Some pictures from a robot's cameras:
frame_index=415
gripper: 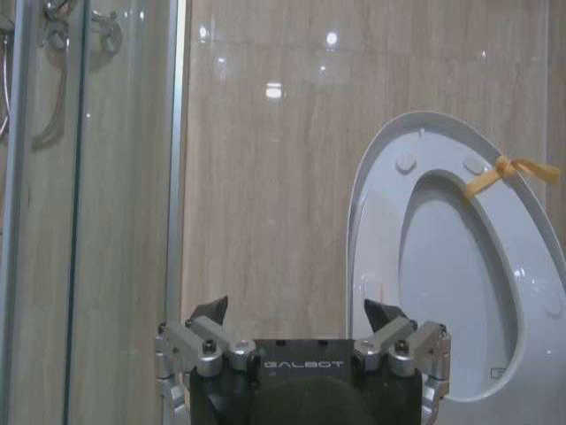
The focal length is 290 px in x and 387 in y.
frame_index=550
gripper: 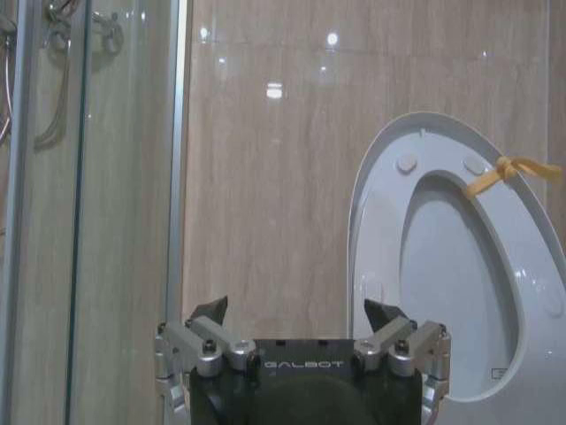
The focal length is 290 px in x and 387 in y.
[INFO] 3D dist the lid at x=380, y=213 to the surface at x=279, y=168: 14 in
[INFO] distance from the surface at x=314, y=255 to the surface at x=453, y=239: 14 in
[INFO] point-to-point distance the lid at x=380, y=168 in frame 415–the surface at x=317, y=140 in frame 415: 12 in
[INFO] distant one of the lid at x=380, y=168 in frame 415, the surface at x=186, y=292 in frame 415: The surface at x=186, y=292 in frame 415
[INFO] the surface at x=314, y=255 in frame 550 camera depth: 31 in
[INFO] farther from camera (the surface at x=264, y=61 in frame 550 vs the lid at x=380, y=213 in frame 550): The surface at x=264, y=61 in frame 550
